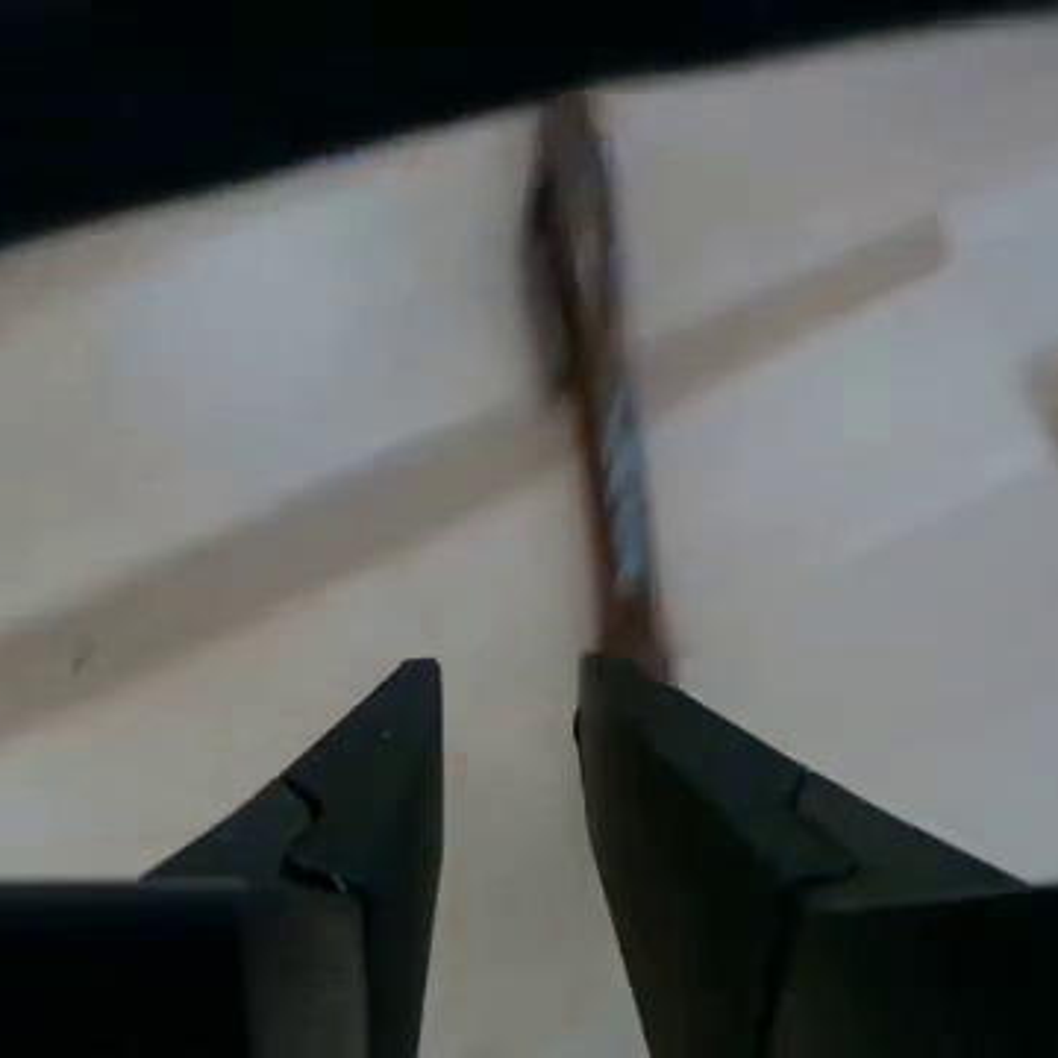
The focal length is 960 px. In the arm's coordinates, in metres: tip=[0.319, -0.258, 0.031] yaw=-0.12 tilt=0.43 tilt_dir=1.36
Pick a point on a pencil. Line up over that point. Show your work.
Pencil: pixel (592, 442)
Going straight down, the gripper lands at: (482, 679)
Gap right in the image: about 0.018 m
Gap up in the image: about 0.037 m
Image right, in the arm's axes = (cos(yaw), sin(yaw)) = (cos(-0.12), sin(-0.12)) = (0.993, -0.120)
Image up, in the arm's axes = (-sin(yaw), cos(yaw)) = (0.120, 0.993)
Move = gap right * image right + gap up * image up = 0.018 * (0.993, -0.120) + 0.037 * (0.120, 0.993) = (0.022, 0.035) m
New position = tip + move = (0.319, -0.258) + (0.022, 0.035) = (0.341, -0.223) m
Length of the move = sqrt(0.022^2 + 0.035^2) = 0.041 m
Lined up already (within 0.02 m)? 0.041 >= 0.02, so no
